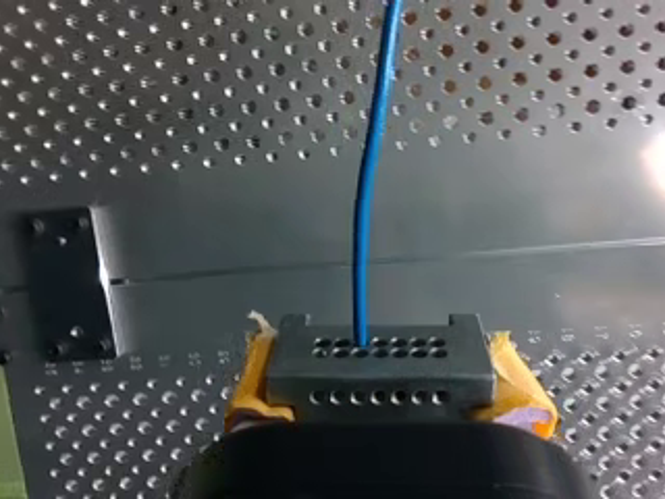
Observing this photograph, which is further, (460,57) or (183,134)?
(183,134)

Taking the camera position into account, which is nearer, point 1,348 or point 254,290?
point 254,290

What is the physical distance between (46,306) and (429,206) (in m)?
0.257

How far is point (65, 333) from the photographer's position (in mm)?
421

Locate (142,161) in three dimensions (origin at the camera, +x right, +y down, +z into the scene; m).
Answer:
(-0.118, -0.055, 0.399)

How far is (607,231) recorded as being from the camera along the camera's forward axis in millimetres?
365

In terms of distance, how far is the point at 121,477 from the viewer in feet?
1.435

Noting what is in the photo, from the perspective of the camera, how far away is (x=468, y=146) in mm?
369

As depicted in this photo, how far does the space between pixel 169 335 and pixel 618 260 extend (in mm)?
286

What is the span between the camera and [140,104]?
0.394 m

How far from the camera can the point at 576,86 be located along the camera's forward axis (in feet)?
1.165

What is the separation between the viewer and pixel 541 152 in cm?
36.4

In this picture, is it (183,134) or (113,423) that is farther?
(113,423)

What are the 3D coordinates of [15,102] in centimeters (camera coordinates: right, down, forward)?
(-19.6, -9.1, 40.5)

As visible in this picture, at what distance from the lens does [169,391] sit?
0.422 meters

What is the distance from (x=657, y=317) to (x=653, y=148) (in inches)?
3.96

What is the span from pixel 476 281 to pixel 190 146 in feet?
0.644

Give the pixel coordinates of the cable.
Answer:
(366, 177)
